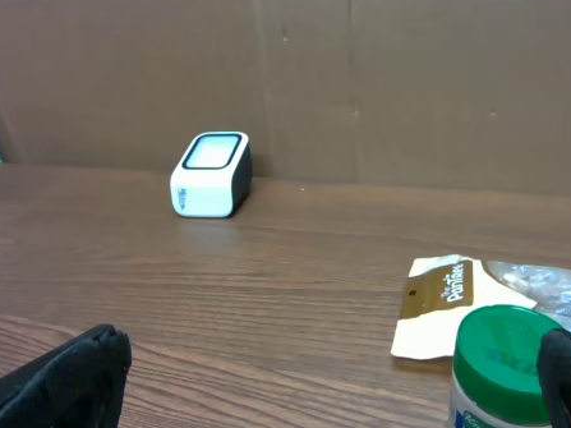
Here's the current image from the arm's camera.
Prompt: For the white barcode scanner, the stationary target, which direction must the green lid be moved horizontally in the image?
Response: left

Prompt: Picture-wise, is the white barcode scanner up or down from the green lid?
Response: up

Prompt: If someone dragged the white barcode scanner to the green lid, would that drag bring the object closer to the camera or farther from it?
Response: closer

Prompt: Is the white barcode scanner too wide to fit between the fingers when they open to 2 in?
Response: yep

